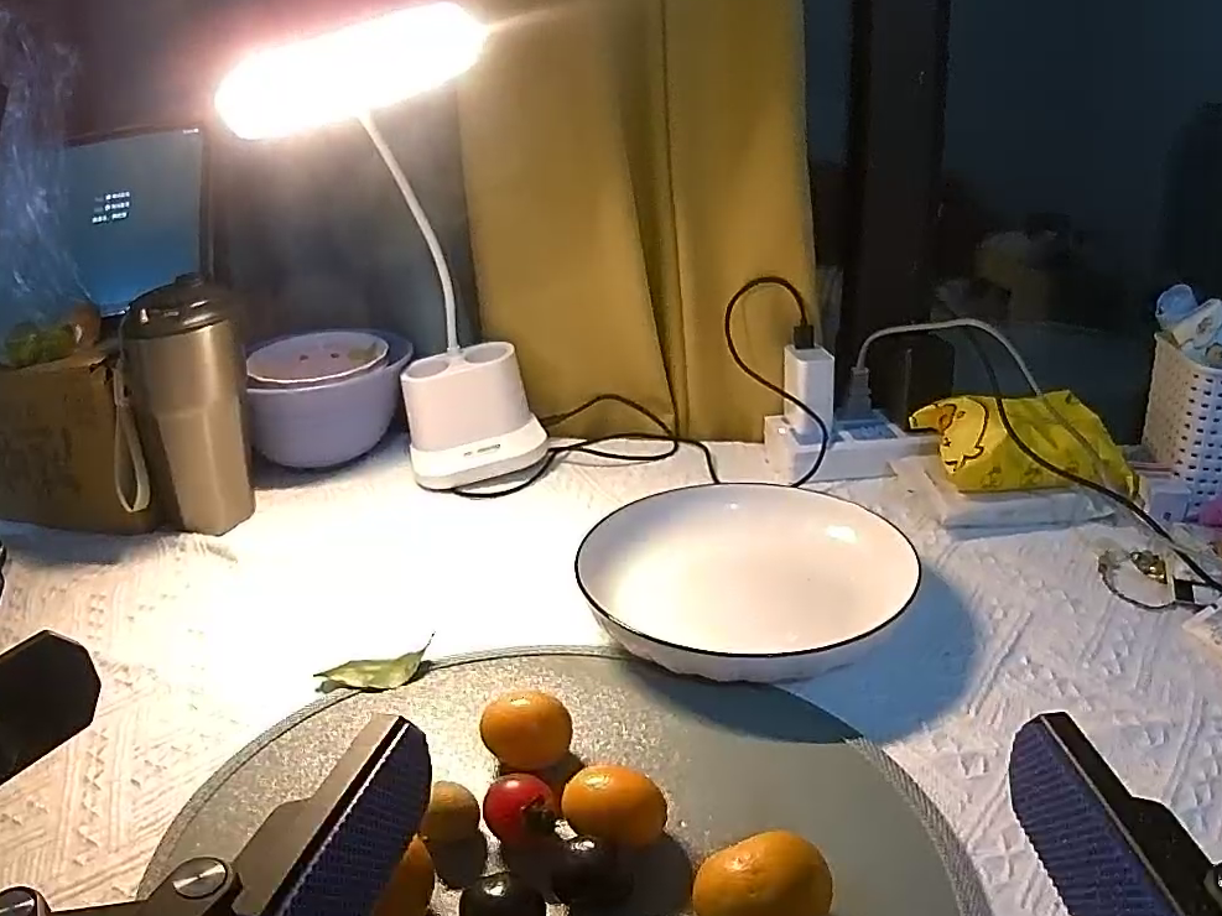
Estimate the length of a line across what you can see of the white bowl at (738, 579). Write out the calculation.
True span ≈ 17.0 cm
Opposite edges: (578, 583), (919, 583)
Span in the image = 919 - 578 = 341 px
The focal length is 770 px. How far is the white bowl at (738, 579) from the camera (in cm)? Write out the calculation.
Depth = focal length × true span / span in the image = 770 × 17.0 / 341 = 38.4 cm
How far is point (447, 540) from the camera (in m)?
0.46
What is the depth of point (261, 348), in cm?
53.1
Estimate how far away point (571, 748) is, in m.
0.30
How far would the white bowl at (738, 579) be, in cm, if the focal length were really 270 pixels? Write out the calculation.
Depth = focal length × true span / span in the image = 270 × 17.0 / 341 = 13.5 cm
